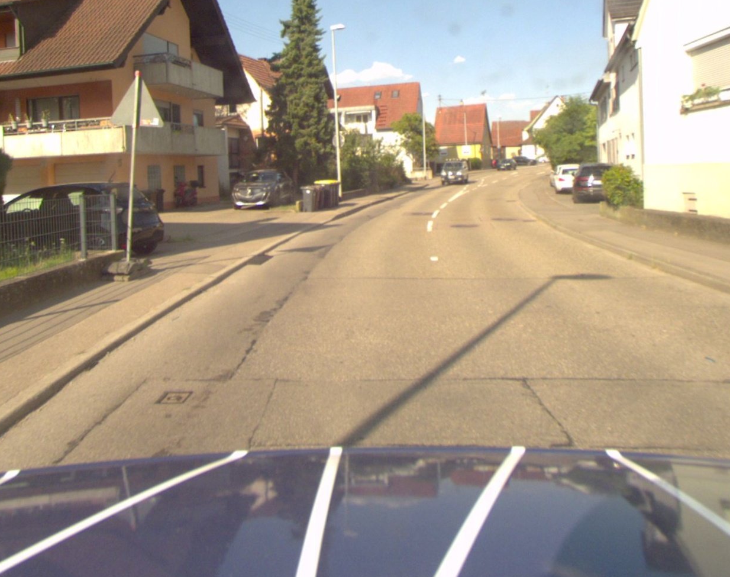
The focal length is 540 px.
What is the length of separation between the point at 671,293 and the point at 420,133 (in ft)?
188

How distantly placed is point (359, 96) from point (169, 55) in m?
45.7

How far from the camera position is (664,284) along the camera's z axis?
949 centimetres

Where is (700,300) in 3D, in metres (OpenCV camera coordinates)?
(4.82, 0.11, 8.26)

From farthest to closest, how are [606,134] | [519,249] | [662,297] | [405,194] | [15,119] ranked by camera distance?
1. [405,194]
2. [606,134]
3. [15,119]
4. [519,249]
5. [662,297]

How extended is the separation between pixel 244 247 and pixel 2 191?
7187 millimetres

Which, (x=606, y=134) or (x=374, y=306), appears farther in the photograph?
(x=606, y=134)

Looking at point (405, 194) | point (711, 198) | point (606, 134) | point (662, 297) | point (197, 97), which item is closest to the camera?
point (662, 297)

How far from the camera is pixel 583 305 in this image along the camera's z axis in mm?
8631

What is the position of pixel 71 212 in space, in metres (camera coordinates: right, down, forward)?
(-3.90, -0.99, 6.87)

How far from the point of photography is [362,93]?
6438 centimetres

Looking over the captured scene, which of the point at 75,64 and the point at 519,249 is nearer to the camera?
the point at 519,249

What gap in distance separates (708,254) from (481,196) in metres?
31.9

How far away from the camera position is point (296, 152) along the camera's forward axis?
2610 cm

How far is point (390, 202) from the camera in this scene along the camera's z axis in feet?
114

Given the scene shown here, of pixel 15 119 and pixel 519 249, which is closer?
pixel 519 249

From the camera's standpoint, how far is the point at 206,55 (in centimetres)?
2476

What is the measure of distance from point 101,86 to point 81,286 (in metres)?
14.8

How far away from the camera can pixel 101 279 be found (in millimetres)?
7490

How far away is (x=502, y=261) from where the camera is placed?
12937mm

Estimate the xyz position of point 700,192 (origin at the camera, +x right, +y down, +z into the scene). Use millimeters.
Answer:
(6388, -1881, 10515)

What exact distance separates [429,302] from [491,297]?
1101 millimetres

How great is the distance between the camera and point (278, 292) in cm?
789
